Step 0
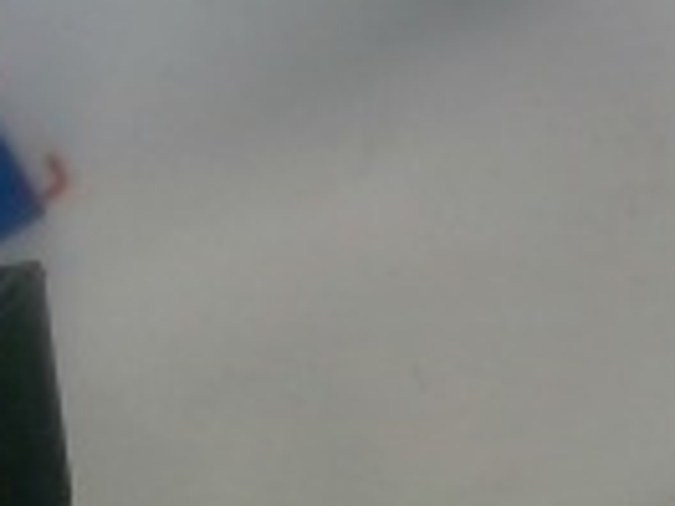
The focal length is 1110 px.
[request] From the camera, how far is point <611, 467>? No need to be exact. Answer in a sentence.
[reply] Point <611, 467> is at a depth of 28 centimeters.
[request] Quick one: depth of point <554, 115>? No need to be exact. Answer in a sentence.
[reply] The camera's distance to point <554, 115> comes out to 26 centimeters.
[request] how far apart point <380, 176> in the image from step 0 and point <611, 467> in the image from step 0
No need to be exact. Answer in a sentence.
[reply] The distance separating point <380, 176> in the image from step 0 and point <611, 467> in the image from step 0 is roughly 9 centimeters.
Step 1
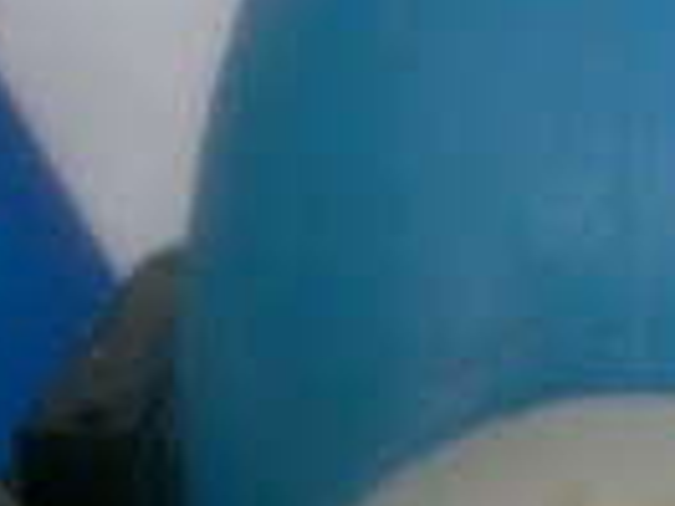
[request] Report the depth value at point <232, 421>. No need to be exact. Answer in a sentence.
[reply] Seen from the camera, point <232, 421> lies at a depth of 8 centimeters.
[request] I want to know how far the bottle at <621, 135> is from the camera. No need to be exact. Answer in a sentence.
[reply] The camera sees the bottle at <621, 135> at a depth of 7 centimeters.
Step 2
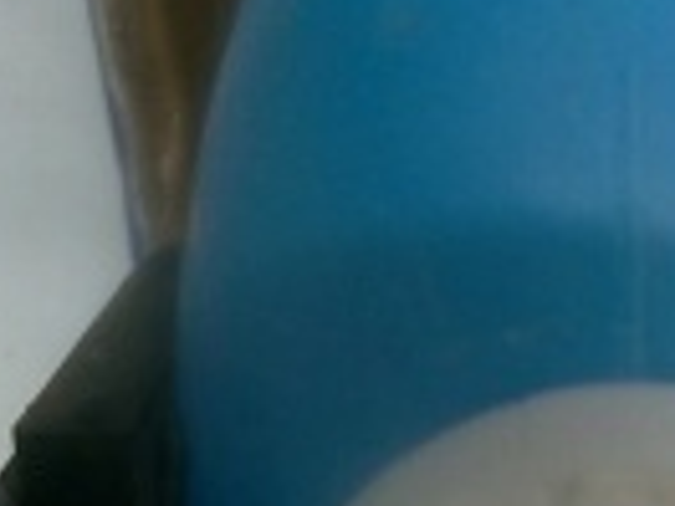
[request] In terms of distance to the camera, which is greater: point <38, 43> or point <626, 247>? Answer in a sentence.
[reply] Between point <626, 247> and point <38, 43>, the one that lies farther from the camera is point <38, 43>.
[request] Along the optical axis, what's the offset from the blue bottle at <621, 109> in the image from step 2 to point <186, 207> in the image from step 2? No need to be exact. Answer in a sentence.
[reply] Point <186, 207> in the image from step 2 sits deeper in the scene than the blue bottle at <621, 109> in the image from step 2, by 3 centimeters.
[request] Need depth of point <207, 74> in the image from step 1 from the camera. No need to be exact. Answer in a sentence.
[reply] Looking through the camera, point <207, 74> in the image from step 1 is about 32 centimeters away.
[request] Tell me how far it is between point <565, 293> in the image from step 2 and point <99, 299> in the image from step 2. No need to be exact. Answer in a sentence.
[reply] Point <565, 293> in the image from step 2 and point <99, 299> in the image from step 2 are 26 centimeters apart.
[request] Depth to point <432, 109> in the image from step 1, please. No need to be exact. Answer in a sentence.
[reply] The distance between the lens and point <432, 109> in the image from step 1 is 7 centimeters.
